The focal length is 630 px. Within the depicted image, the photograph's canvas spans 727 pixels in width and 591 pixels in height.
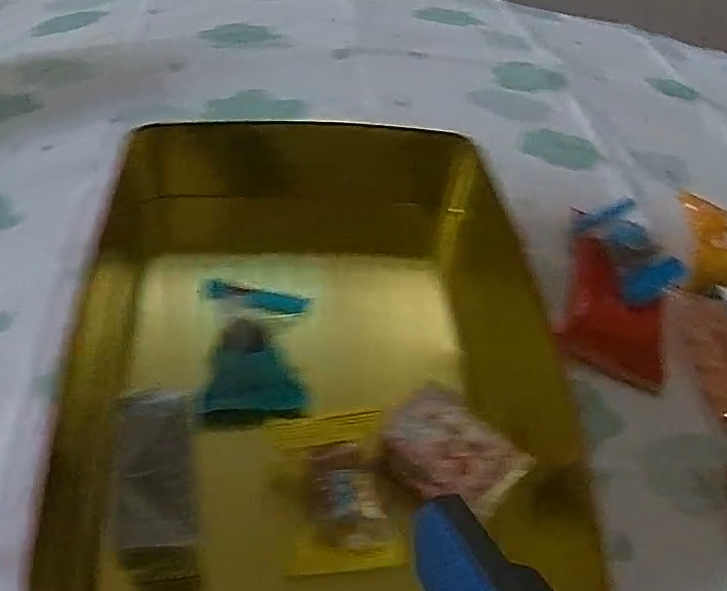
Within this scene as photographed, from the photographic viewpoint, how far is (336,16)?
51.7cm

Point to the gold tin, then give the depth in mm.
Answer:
(96, 414), 213 mm

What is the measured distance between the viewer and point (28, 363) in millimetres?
244

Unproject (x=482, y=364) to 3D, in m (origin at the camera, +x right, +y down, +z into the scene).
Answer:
(0.055, 0.030, 0.283)

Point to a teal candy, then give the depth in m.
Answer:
[253, 378], 0.241 m

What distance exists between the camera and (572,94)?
1.574ft

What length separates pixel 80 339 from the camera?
0.206 metres

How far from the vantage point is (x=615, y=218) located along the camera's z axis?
13.15 inches

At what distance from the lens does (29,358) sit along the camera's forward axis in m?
0.246

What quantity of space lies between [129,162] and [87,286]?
0.280 feet

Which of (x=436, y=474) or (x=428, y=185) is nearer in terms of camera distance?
(x=436, y=474)

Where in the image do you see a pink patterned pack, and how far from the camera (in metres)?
(451,460), 0.218 metres

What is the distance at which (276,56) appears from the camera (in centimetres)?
45.1

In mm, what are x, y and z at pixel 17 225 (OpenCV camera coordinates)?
(-184, -40, 300)

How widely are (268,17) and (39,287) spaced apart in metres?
0.340

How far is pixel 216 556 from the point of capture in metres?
0.205

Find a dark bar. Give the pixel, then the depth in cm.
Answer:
[159, 490], 18.0 cm

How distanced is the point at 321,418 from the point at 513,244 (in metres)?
0.112

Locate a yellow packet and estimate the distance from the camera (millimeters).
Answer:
(340, 506), 207 millimeters

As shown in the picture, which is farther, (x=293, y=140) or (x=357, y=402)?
(x=293, y=140)

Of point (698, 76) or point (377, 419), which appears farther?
point (698, 76)

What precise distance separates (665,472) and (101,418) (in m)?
0.247
